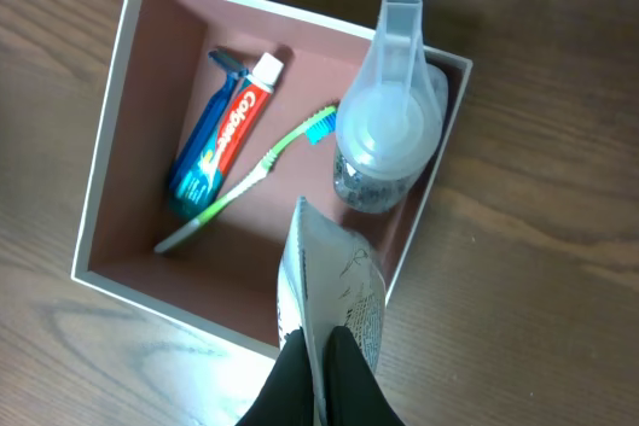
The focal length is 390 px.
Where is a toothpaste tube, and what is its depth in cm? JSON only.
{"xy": [198, 186], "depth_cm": 30.8}
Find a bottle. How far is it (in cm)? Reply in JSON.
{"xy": [391, 110], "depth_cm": 12.2}
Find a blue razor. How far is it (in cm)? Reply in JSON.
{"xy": [236, 71], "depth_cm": 27.9}
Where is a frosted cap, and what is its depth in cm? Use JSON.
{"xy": [266, 71], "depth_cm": 28.0}
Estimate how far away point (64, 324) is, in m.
0.367
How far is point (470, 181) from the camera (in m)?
0.285
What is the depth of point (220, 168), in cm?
30.1
